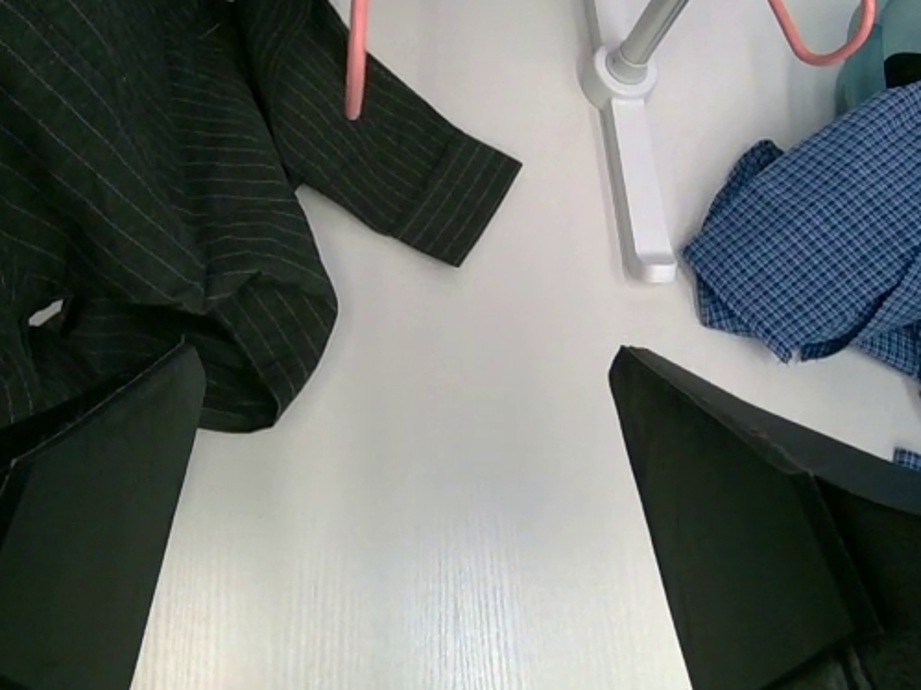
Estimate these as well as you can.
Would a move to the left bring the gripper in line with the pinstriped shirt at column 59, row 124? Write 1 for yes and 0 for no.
1
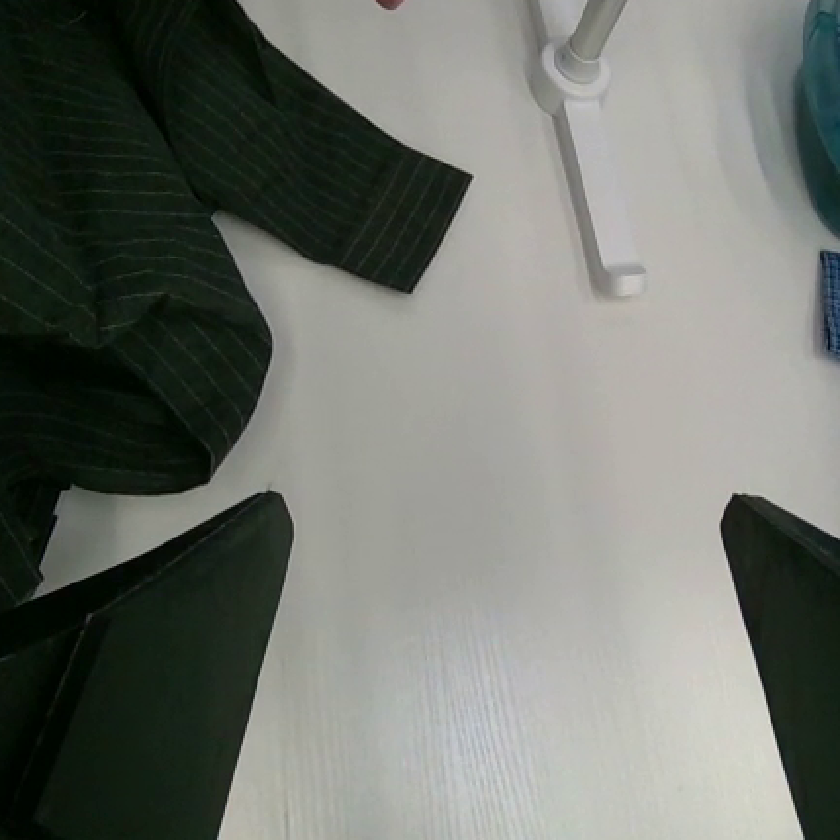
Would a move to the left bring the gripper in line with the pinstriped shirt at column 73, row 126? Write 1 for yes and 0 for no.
1
